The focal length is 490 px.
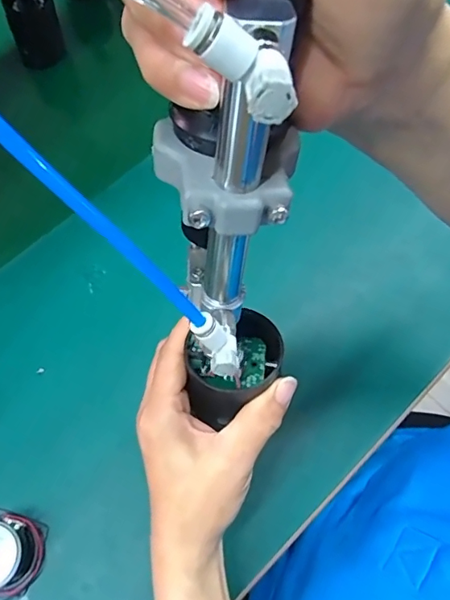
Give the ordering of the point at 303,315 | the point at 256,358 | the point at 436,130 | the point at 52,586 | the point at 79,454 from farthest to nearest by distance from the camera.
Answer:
the point at 303,315
the point at 79,454
the point at 52,586
the point at 256,358
the point at 436,130

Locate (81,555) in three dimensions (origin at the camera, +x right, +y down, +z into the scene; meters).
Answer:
(-0.110, 0.194, 0.359)

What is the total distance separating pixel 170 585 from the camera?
0.845 ft

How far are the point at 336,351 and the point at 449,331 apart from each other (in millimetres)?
105

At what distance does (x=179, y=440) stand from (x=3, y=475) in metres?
0.21

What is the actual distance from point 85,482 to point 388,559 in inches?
9.61

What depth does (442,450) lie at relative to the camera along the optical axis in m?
0.28

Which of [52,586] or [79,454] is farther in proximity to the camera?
[79,454]

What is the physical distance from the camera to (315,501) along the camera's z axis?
0.39 m

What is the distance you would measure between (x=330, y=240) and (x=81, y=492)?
307 millimetres

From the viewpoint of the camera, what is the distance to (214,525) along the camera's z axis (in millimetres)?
257

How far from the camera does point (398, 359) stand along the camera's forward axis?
0.44 metres

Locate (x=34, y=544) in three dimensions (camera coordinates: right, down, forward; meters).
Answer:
(-0.145, 0.186, 0.356)

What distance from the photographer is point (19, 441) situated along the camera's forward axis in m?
0.40

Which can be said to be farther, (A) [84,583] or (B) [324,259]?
(B) [324,259]

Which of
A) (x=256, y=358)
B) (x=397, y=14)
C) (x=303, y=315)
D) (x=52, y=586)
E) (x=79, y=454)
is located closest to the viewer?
(x=397, y=14)

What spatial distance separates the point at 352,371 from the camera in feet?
1.41

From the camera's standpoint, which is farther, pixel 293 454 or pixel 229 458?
pixel 293 454

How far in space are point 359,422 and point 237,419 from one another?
0.19 meters

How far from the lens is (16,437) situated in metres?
0.40

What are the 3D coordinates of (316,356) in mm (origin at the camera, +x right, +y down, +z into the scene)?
(77, 50, 427)

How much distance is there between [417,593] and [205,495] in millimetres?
104

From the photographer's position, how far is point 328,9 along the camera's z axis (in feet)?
0.39
